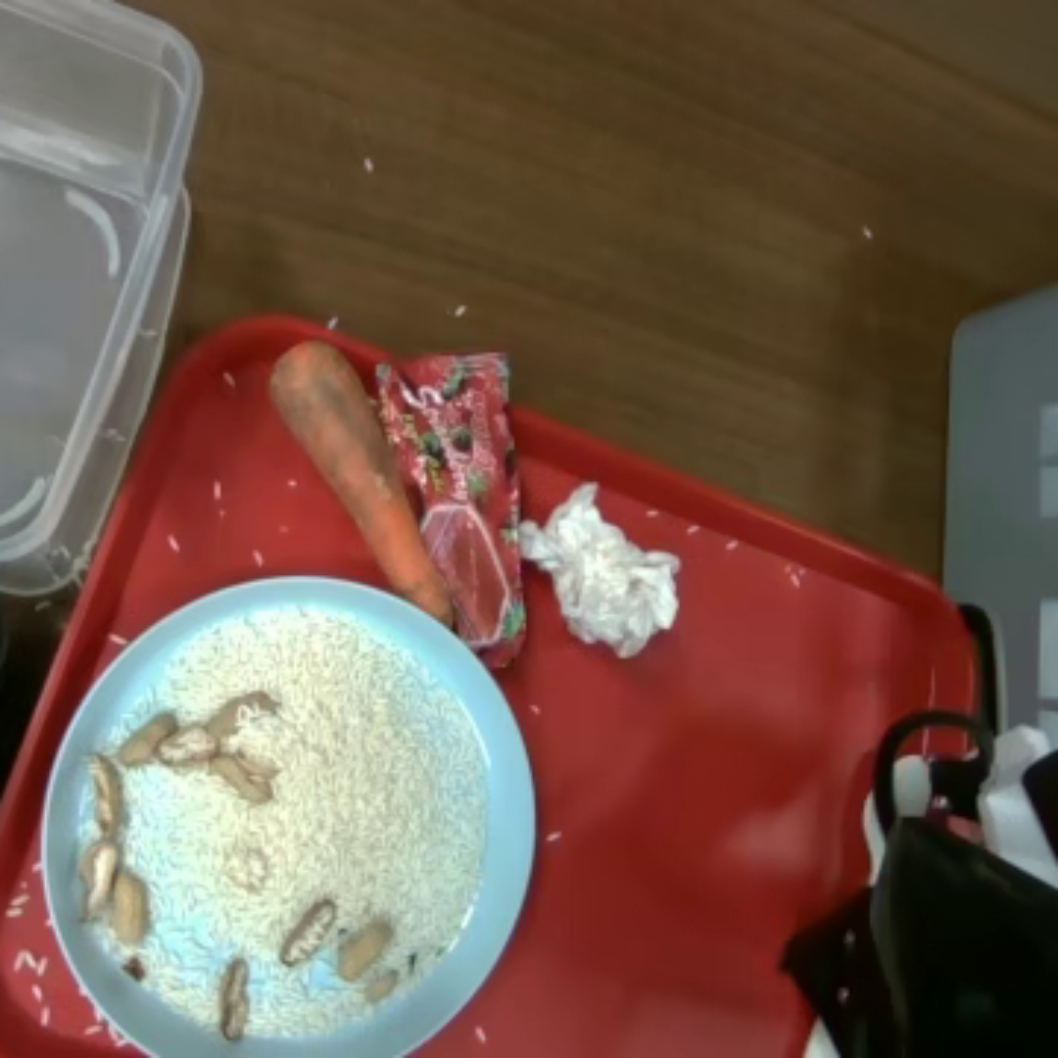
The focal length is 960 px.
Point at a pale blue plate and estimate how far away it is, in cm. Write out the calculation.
Location: (424, 1003)
Opposite edges: (45, 817), (533, 817)
Span in pixels = 533 - 45 = 488 px
True span ≈ 18.5 cm
Distance = focal length × true span / span in pixels = 960 × 18.5 / 488 = 36.4 cm
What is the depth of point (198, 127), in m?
0.414
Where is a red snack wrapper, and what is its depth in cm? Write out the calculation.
Location: (442, 392)
Opposite edges: (440, 355), (467, 645)
Span in pixels = √((467 - 440)² + (645 - 355)²) = 291 px
True span ≈ 12.1 cm
Distance = focal length × true span / span in pixels = 960 × 12.1 / 291 = 39.9 cm
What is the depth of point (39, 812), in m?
0.337
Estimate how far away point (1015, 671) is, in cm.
43.9
